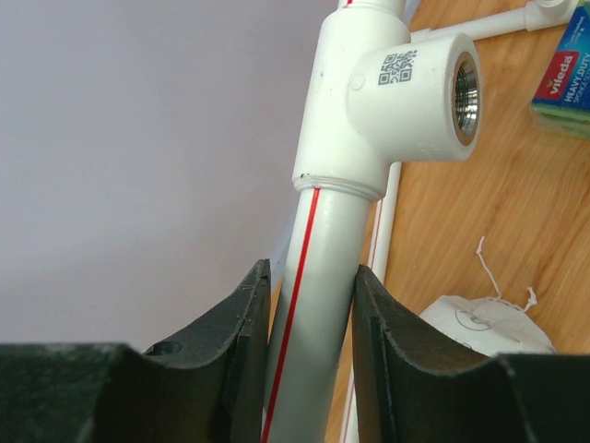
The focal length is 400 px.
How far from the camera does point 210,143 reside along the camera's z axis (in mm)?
532

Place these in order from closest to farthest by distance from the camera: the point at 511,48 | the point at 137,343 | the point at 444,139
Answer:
the point at 444,139
the point at 511,48
the point at 137,343

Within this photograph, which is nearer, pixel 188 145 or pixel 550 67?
pixel 550 67

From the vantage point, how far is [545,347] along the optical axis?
0.35 metres

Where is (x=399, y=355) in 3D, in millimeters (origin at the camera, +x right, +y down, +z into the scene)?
(18, 23, 68)

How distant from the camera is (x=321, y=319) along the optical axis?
12.2 cm

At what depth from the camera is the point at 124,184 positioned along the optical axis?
0.48 meters

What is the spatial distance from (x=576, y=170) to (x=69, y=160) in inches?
21.61

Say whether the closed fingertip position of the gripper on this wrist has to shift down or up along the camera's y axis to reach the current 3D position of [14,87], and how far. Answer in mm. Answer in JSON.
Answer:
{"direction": "up", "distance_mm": 145}

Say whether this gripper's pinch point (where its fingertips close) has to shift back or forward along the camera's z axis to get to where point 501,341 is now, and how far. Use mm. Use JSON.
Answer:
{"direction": "forward", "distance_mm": 184}

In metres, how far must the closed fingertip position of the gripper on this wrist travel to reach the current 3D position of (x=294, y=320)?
0.03

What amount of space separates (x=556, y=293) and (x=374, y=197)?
38.1 centimetres

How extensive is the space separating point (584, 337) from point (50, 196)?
0.57 metres

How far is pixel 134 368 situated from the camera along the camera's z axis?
1.39 inches

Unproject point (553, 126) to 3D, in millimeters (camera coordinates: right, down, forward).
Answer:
(285, -104, 421)

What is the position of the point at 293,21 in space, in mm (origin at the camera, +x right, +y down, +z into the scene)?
(-1, -266, 533)

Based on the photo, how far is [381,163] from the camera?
0.12 m

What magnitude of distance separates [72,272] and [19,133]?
0.17 metres

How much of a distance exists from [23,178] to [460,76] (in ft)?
1.46

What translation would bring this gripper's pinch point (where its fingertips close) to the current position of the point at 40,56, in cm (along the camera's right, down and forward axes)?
(-24.8, -17.4, 23.9)

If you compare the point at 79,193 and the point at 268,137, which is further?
the point at 268,137

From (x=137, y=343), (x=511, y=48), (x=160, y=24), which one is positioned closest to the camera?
(x=160, y=24)

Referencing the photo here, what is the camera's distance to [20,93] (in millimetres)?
391

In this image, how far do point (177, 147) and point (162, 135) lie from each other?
0.081ft

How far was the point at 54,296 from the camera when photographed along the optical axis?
487 mm

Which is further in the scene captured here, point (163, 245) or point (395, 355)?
point (163, 245)

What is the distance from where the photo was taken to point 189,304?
617 millimetres
